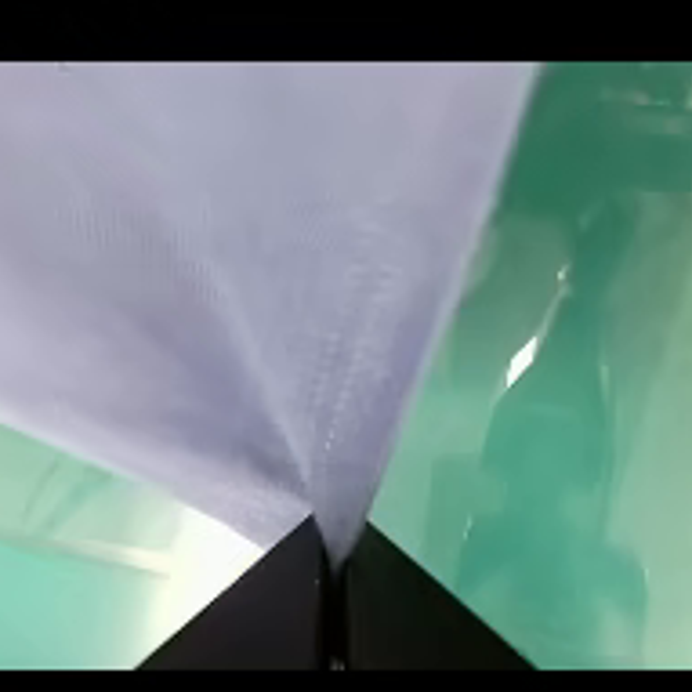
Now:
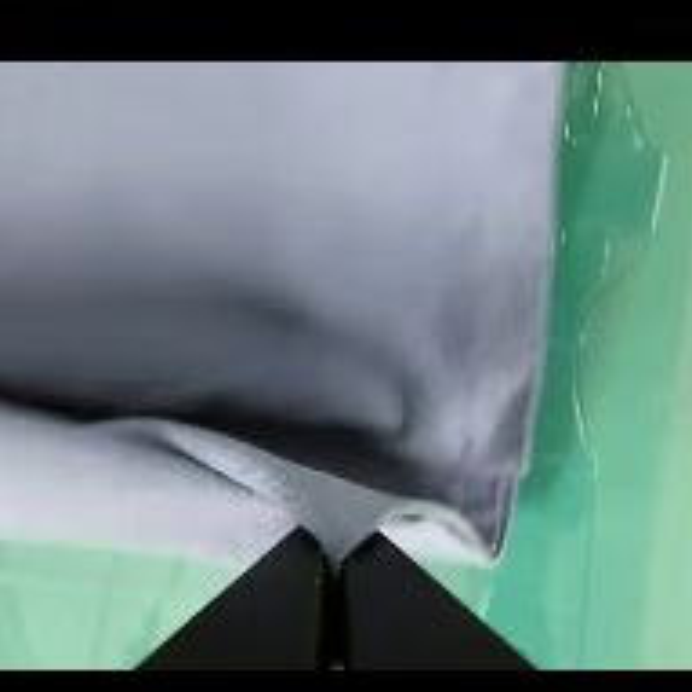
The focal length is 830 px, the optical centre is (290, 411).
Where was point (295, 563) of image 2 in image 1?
on the gripper
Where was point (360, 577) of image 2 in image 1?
on the gripper
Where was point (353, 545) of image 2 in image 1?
on the gripper
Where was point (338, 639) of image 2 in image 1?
on the gripper
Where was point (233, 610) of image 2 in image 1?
on the gripper
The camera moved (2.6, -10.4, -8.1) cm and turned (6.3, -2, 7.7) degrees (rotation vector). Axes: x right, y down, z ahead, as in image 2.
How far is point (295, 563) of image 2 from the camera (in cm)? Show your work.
In image 1: it moves with the camera, so can't triangulate
Estimated depth ≈ 13.3 cm
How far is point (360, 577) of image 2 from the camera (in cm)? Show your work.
In image 1: it moves with the camera, so can't triangulate
Estimated depth ≈ 13.6 cm
